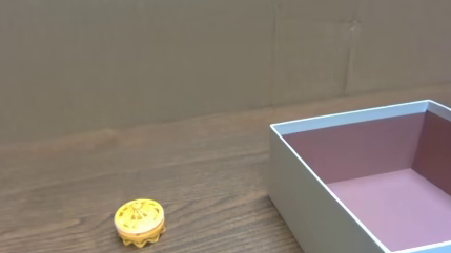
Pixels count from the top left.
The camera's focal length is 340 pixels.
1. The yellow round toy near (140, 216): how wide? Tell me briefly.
4.7 cm, roughly.
